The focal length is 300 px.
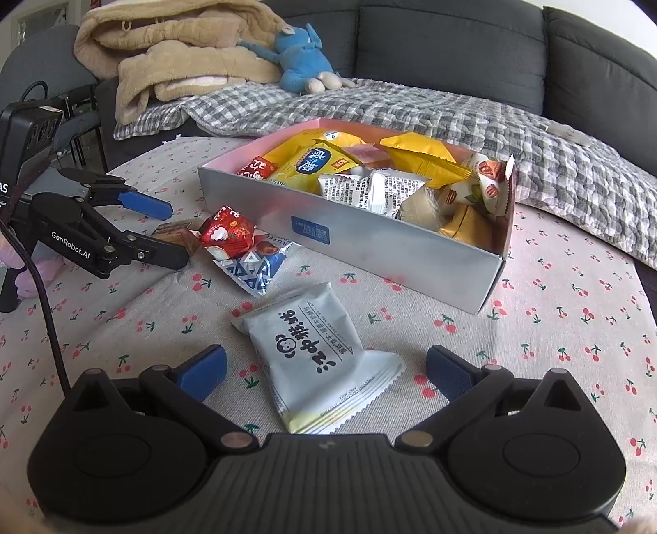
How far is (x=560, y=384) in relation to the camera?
67 mm

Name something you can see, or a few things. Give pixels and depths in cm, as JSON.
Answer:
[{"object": "pale grey packet", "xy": [316, 353], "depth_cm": 13.4}, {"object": "blue-and-white packet", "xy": [255, 267], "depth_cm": 18.1}]

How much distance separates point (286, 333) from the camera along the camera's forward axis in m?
0.14

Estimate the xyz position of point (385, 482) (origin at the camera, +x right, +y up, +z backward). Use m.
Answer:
(0.010, -0.035, -0.044)

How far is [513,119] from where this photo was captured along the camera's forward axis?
36.0cm

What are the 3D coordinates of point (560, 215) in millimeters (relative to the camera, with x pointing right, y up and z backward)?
(257, 70, -256)

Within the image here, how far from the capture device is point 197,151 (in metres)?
0.44

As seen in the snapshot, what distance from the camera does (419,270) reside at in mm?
180

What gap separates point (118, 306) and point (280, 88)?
692 millimetres

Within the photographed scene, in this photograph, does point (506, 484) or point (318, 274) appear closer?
point (506, 484)

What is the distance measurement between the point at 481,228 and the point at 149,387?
22.2 centimetres

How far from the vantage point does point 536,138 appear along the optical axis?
11.33 inches

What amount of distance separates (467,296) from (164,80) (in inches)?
31.71

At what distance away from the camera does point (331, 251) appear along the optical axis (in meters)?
0.21

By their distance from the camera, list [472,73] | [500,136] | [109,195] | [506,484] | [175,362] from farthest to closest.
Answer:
[472,73]
[500,136]
[109,195]
[175,362]
[506,484]

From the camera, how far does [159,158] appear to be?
0.43m

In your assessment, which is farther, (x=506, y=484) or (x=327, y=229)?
(x=327, y=229)

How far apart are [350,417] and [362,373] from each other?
0.071ft
